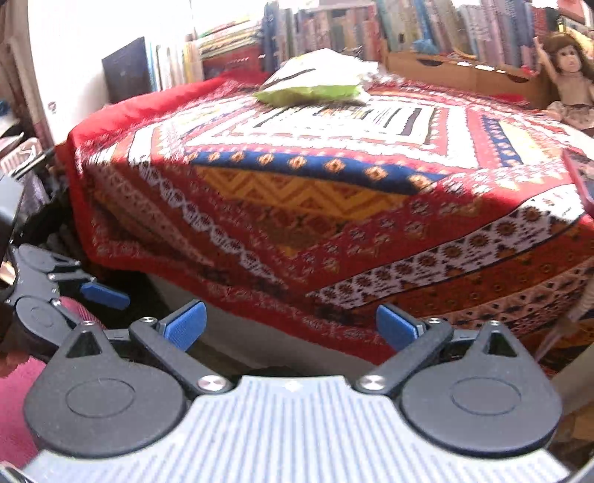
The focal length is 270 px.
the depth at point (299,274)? 11.2 in
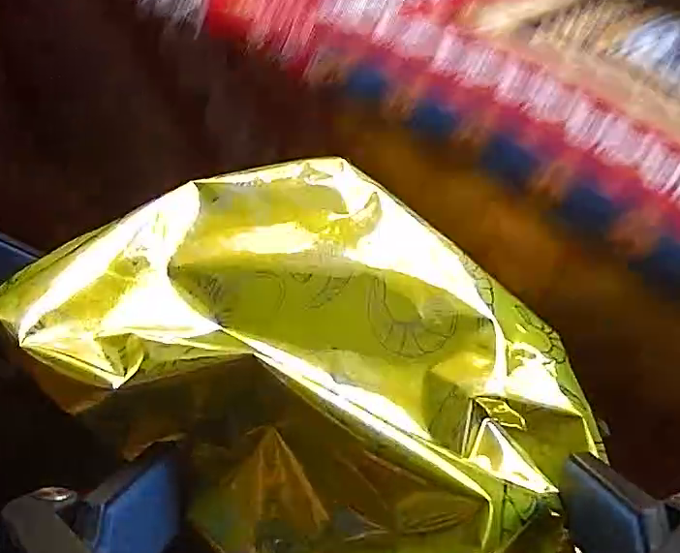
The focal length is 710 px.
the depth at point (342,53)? 10.8 in
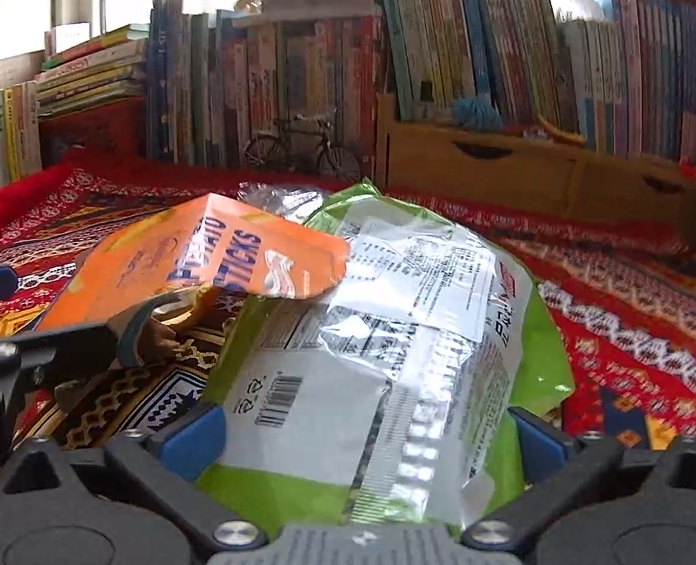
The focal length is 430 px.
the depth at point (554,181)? 19.5 in
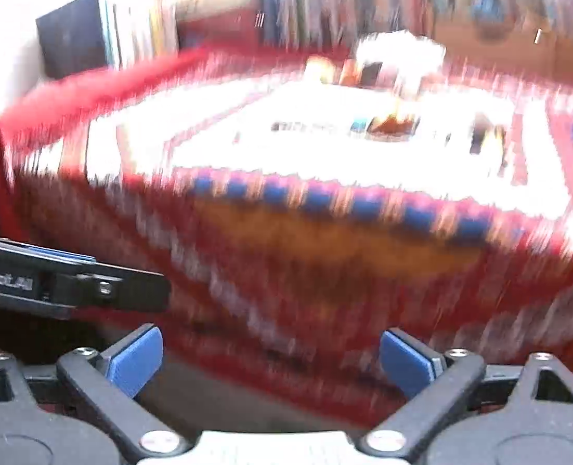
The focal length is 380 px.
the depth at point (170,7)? 32.1 in
